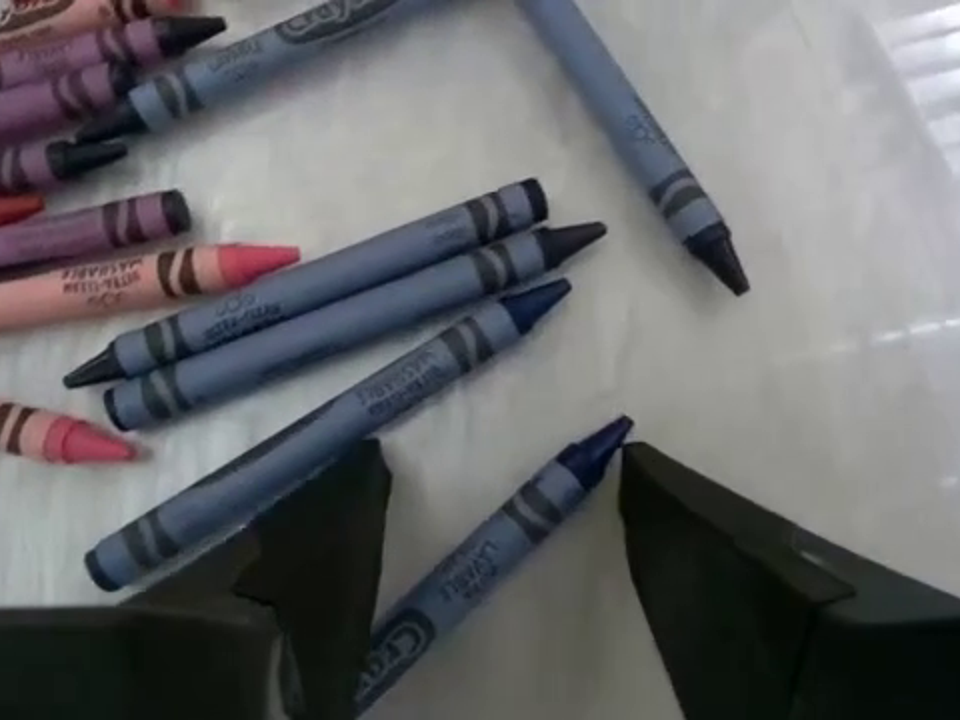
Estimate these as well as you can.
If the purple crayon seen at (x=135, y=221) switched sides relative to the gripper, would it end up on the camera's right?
Yes.
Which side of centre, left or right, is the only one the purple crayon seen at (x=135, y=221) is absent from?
Right.
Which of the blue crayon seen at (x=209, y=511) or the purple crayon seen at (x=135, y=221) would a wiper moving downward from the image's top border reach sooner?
The purple crayon.
